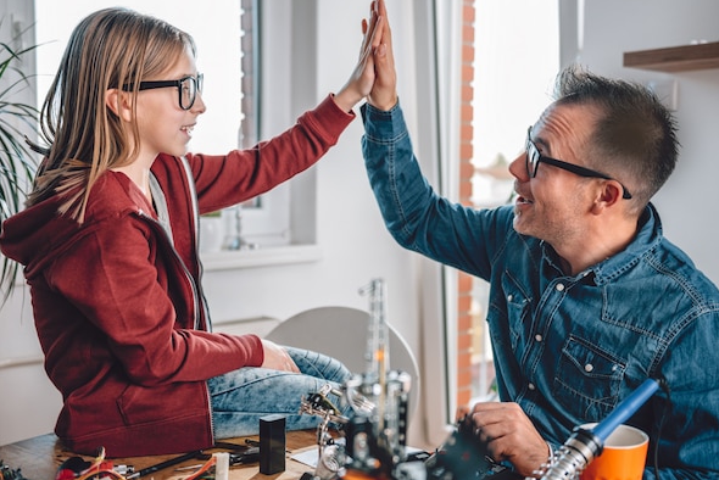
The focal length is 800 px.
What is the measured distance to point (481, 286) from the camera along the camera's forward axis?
3.12m

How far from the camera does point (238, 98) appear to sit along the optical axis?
2.68 metres

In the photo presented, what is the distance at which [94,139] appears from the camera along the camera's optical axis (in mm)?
1386

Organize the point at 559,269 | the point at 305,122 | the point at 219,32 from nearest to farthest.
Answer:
1. the point at 559,269
2. the point at 305,122
3. the point at 219,32

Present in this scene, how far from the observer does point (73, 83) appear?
4.69 feet

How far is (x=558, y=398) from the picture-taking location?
137 centimetres

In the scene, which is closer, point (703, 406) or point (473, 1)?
point (703, 406)

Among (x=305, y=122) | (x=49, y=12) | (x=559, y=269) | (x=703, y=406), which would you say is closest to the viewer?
(x=703, y=406)

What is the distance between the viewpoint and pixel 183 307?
55.4 inches

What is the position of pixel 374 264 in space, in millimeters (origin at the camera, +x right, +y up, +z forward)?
(56, -92, 2949)

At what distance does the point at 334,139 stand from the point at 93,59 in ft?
1.88

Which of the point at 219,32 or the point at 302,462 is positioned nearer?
the point at 302,462

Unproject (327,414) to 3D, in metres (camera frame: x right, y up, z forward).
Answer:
(-0.05, -0.24, 1.12)

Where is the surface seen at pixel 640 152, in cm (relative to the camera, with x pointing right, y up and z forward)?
(50, 15, 142)

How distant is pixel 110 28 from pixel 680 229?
1507 mm

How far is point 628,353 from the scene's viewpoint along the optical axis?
1278mm

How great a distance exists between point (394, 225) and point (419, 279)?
51.9 inches

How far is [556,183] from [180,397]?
2.46 ft

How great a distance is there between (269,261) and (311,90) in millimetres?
600

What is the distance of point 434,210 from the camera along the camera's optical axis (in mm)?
1756

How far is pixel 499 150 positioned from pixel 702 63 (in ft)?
3.44

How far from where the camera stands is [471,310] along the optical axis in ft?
10.2
